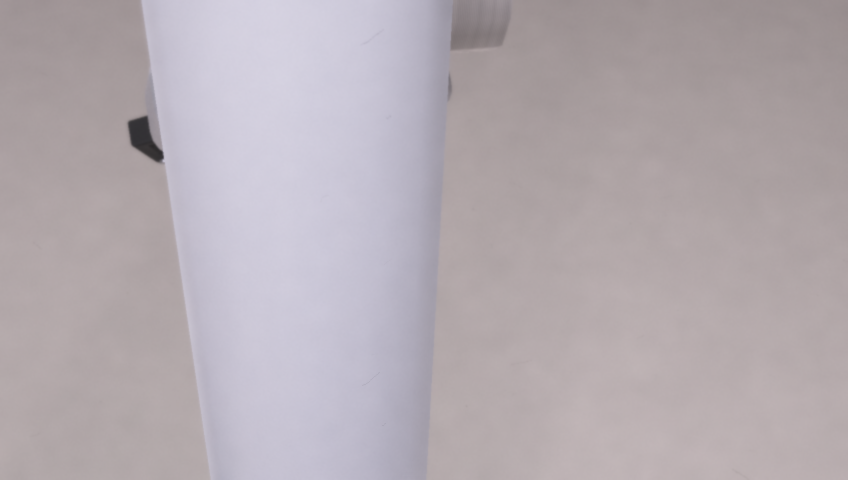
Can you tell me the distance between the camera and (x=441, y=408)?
2.708ft

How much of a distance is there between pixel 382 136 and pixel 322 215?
2.0 centimetres

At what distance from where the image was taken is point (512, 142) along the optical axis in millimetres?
1232

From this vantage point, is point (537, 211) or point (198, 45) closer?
point (198, 45)

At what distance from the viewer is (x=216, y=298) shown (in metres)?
0.248

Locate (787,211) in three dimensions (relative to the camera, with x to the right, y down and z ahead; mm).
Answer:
(339, -27, 1088)

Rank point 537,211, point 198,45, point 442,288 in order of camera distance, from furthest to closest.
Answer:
point 537,211 > point 442,288 > point 198,45

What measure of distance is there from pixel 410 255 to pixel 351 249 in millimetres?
17

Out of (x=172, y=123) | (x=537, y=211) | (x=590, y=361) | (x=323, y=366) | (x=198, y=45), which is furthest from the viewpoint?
(x=537, y=211)

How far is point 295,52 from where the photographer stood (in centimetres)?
19.9

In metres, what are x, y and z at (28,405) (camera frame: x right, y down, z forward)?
(-0.282, 0.118, 0.833)

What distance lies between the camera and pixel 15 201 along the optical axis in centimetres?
112.0

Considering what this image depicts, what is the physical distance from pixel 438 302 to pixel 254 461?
0.674m

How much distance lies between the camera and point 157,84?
226 millimetres

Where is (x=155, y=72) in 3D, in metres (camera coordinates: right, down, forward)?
(-0.052, -0.032, 0.225)

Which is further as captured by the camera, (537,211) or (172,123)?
(537,211)

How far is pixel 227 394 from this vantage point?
0.268 metres

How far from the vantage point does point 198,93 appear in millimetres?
212

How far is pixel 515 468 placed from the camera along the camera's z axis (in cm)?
76.7

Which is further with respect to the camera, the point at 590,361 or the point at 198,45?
the point at 590,361

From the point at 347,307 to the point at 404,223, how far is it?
0.022 meters

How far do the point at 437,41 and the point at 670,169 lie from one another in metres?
0.984

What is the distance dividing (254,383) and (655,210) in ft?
2.865
